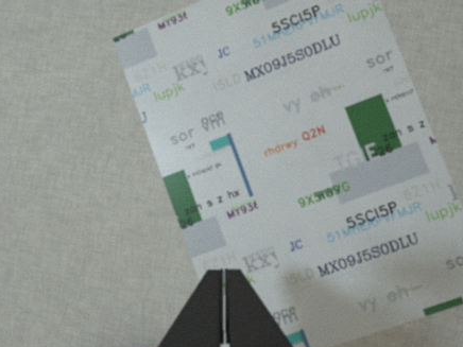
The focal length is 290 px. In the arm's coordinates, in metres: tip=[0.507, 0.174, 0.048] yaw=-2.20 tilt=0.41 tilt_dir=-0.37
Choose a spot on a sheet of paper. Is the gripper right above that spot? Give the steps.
Sheet of paper: at (304, 163)
Where the gripper would land: (236, 250)
Error right in the picture ≈ 0.055 m
Error up in the picture ≈ 0.069 m
Picture right, in the arm's axes = (cos(yaw), sin(yaw)) = (cos(-2.20), sin(-2.20)) = (-0.589, -0.808)
Picture up, in the arm's axes = (-sin(yaw), cos(yaw)) = (0.808, -0.589)
Move = error right · picture right + error up · picture up = 0.055 · (-0.589, -0.808) + 0.069 · (0.808, -0.589) = (0.023, -0.085) m
Goal = tip + move = (0.507, 0.174) + (0.023, -0.085) = (0.530, 0.089) m
Distance to move = √(0.023² + (-0.085)²) = 0.088 m
Lined up (within 0.02 m)? 0.088 ≥ 0.02, so no
